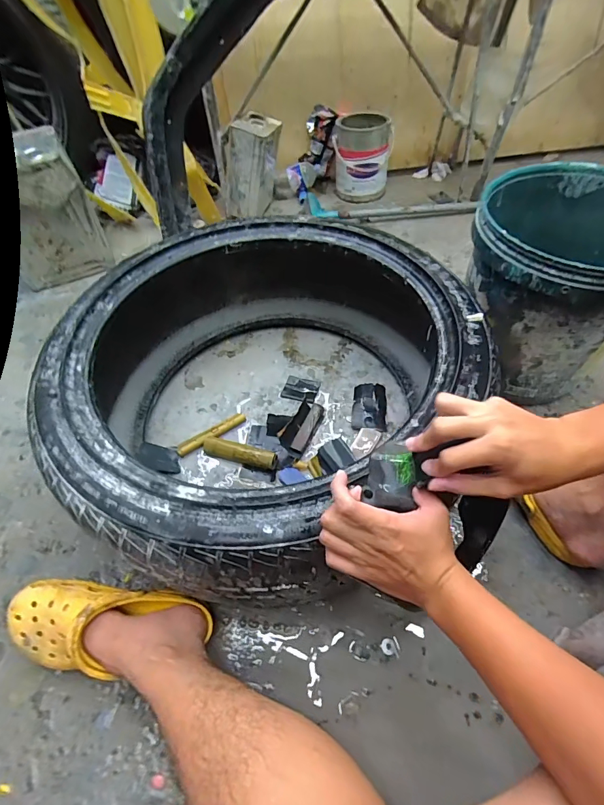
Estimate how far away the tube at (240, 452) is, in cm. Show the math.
Opposite edges: (202, 444), (277, 465)
Actual size ≈ 14.5 cm
Size in pixels = √((277 − 202)² + (465 − 444)²) = 78 px
Focal length ≈ 380 px
Distance from the camera = focal length × actual size ÷ size in pixels = 380 × 14.5 ÷ 78 = 70.6 cm
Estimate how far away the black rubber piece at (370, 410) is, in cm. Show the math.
Opposite edges: (368, 383), (369, 429)
Actual size ≈ 9.1 cm
Size in pixels = √((369 − 368)² + (429 − 383)²) = 46 px
Distance from the camera = focal length × actual size ÷ size in pixels = 380 × 9.1 ÷ 46 = 75.2 cm
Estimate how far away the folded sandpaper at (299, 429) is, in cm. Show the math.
Opposite edges: (317, 403), (287, 453)
Actual size ≈ 11.1 cm
Size in pixels = √((317 − 287)² + (453 − 403)²) = 58 px
Distance from the camera = focal length × actual size ÷ size in pixels = 380 × 11.1 ÷ 58 = 72.7 cm
